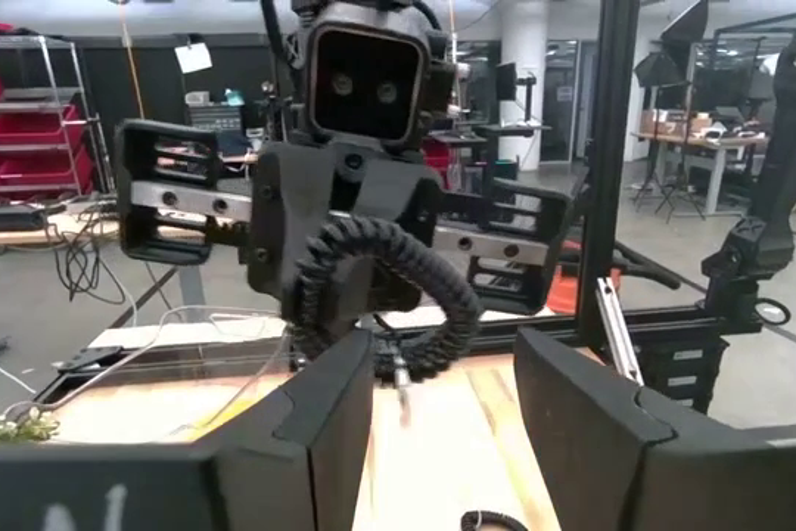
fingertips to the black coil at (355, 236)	4.3 cm
